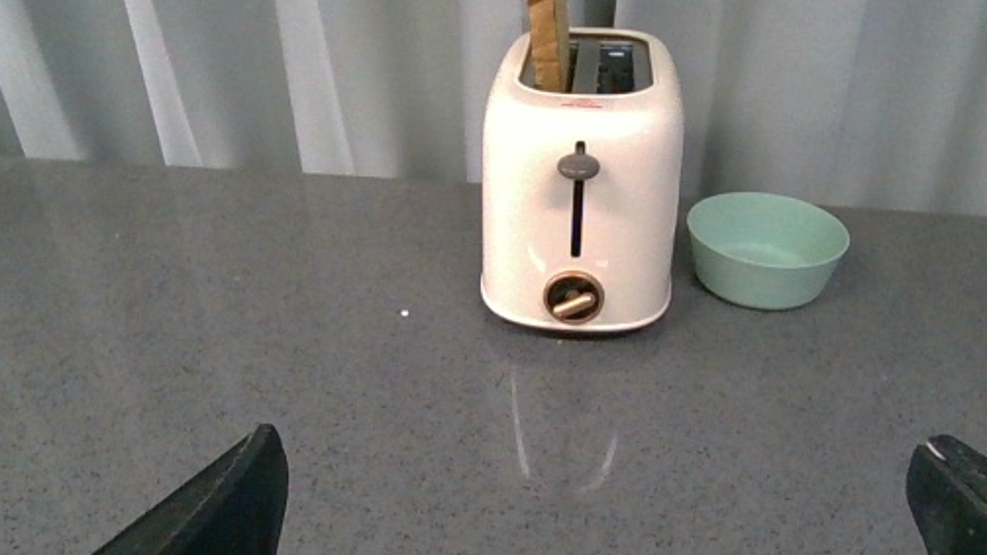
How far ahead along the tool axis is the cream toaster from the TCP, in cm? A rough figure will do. Approximately 35 cm.
